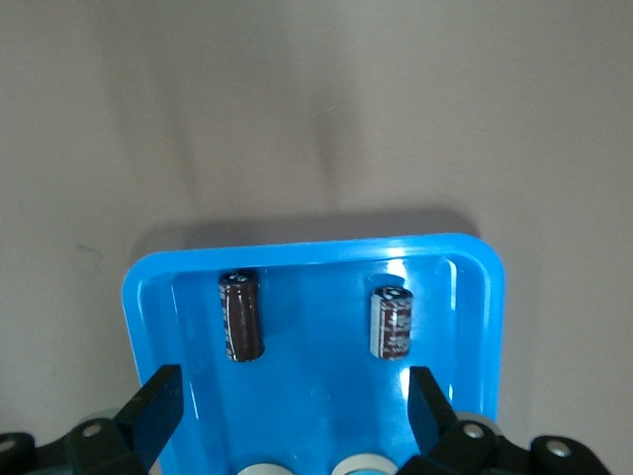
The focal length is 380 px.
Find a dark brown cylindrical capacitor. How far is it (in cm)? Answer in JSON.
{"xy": [238, 286], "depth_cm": 25.8}
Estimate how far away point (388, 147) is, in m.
0.26
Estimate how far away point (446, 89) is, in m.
0.25
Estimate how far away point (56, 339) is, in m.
0.31
